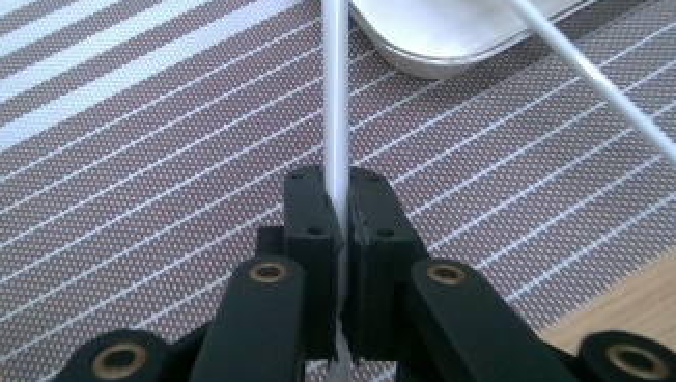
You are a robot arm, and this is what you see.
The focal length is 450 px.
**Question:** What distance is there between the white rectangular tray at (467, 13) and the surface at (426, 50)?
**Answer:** approx. 2.4 cm

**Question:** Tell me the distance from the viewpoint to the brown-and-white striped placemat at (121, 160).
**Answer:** approx. 16.2 cm

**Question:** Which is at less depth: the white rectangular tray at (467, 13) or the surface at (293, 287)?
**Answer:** the surface at (293, 287)

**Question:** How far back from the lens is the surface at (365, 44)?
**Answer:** approx. 18.0 cm

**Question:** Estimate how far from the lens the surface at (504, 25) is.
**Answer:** approx. 17.9 cm

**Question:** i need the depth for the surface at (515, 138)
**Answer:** approx. 16.4 cm

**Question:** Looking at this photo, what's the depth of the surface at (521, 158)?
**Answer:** approx. 16.0 cm

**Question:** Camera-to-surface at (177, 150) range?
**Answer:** approx. 16.3 cm

